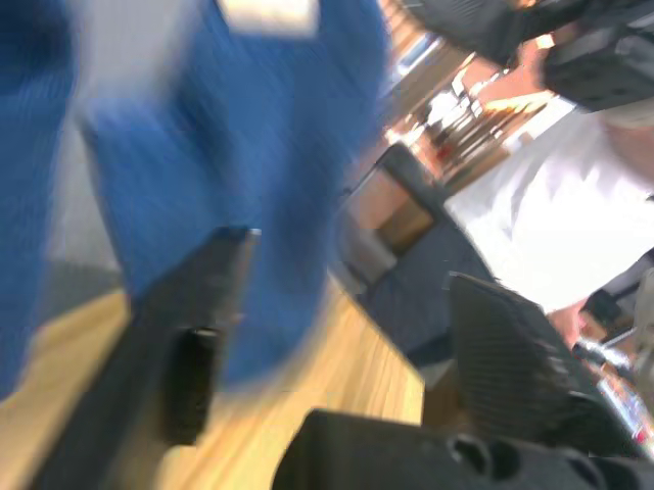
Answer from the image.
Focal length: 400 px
**Distance between point 476,398 and point 581,76 please
(1) 0.19 meters
(2) 0.27 meters
(3) 0.14 meters**
3

**How much farther away does point 386,50 sit than point 476,398?
(1) 0.05 meters
(2) 0.07 meters**
1

**Point 386,50 and point 212,454: distance?
(1) 0.16 meters
(2) 0.27 meters
(3) 0.10 meters
(4) 0.45 meters**
2

